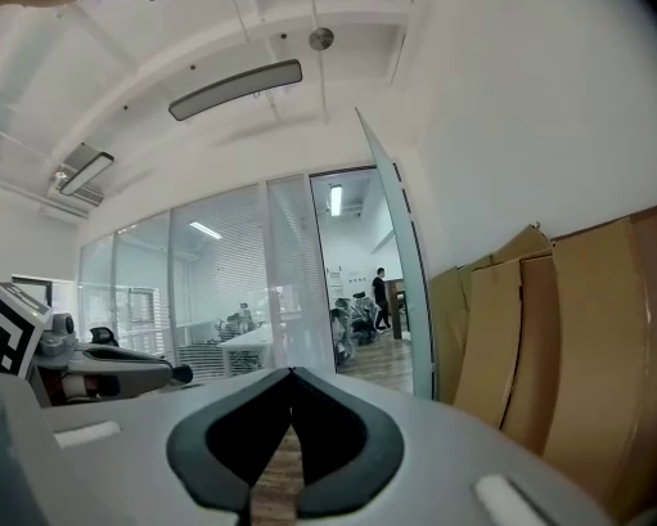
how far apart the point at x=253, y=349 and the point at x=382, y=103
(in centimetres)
It's about 284.6 centimetres.
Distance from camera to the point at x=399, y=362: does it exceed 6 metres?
no
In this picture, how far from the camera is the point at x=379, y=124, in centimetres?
It's roughly 180.3 centimetres from the lens.
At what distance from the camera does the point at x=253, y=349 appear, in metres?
Roughly 1.473 metres.
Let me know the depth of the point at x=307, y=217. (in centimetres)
It's roughly 165.6 centimetres from the lens.
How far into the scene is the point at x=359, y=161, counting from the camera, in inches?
68.2 inches or so.
